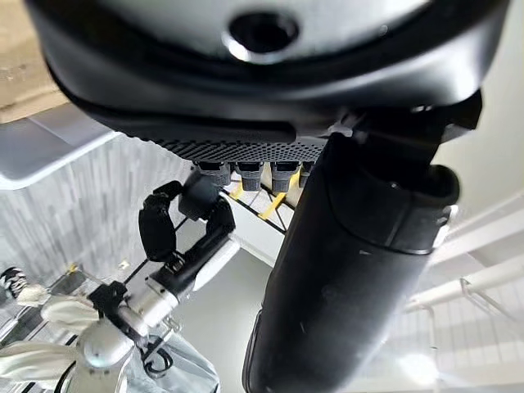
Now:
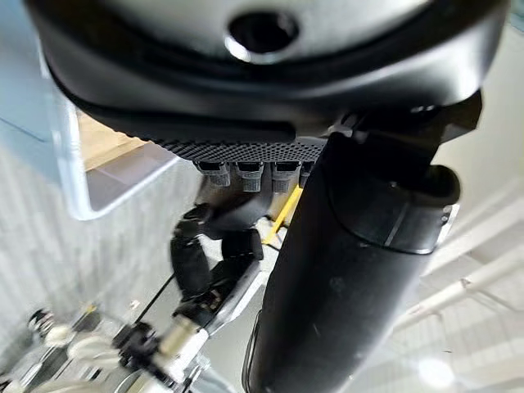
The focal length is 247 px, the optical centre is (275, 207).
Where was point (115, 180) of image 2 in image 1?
[57, 137]
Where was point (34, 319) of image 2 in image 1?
[4, 278]
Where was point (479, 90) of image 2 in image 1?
on the gripper
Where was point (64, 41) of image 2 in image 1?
on the gripper
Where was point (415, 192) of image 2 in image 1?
on the gripper
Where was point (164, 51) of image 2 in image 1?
on the gripper
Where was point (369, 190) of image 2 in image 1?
on the gripper
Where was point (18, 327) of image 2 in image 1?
out of view
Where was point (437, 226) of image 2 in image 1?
on the gripper
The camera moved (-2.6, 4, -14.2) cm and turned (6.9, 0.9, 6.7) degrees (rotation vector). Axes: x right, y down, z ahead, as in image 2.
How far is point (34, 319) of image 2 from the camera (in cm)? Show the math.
Match in image 1: (4, 278)
Lens distortion: too large to triangulate
Depth: about 104.0 cm
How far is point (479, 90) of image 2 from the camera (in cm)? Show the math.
Match in image 1: it moves with the camera, so can't triangulate
Depth: about 5.8 cm
